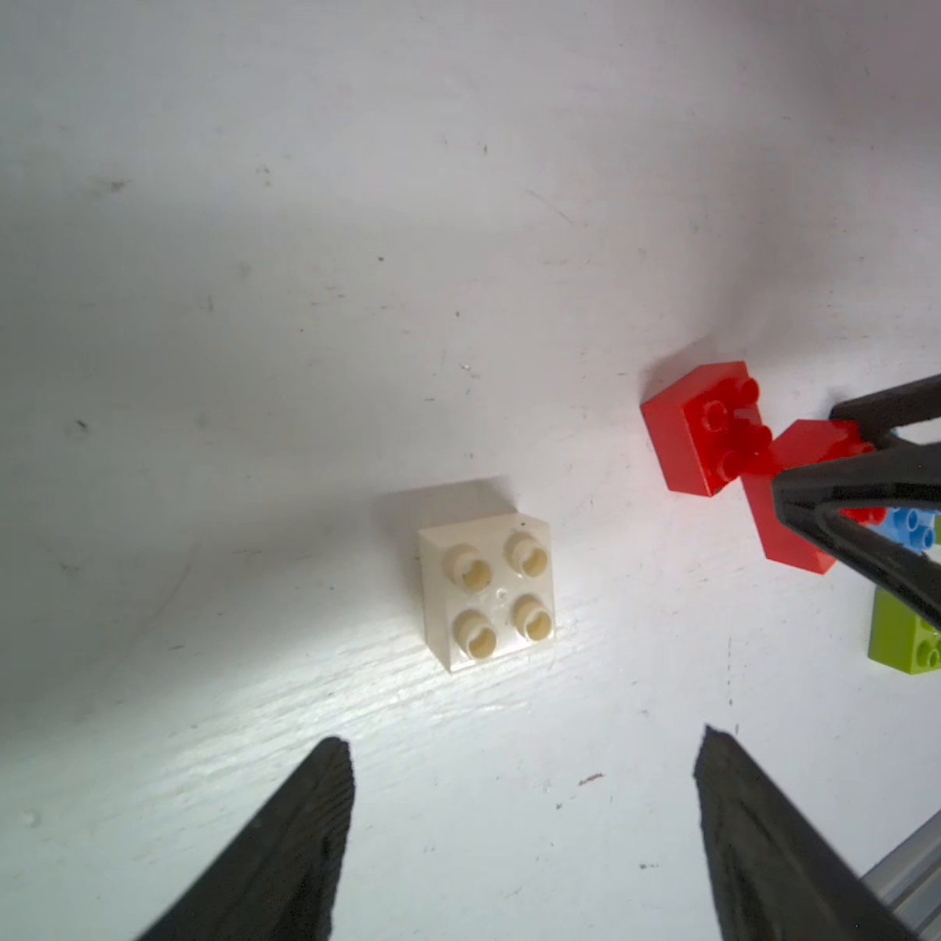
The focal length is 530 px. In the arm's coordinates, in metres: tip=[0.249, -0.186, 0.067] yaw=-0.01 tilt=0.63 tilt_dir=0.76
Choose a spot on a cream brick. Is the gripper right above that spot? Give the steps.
Cream brick: pixel (488, 590)
Going straight down, the gripper lands at: (456, 674)
Gap right in the image ≈ 0.007 m
Gap up in the image ≈ 0.019 m
Image right, in the arm's axes = (cos(yaw), sin(yaw)) = (cos(-0.01), sin(-0.01)) = (1.000, -0.010)
Image up, in the arm's axes = (-sin(yaw), cos(yaw)) = (0.010, 1.000)
Move = gap right × image right + gap up × image up = 0.007 × (1.000, -0.010) + 0.019 × (0.010, 1.000) = (0.007, 0.019) m
Goal = tip + move = (0.249, -0.186) + (0.007, 0.019) = (0.256, -0.167) m
Length of the move = √(0.007² + 0.019²) = 0.02025 m
Lined up (within 0.02 m)? 0.02025 ≥ 0.02, so no
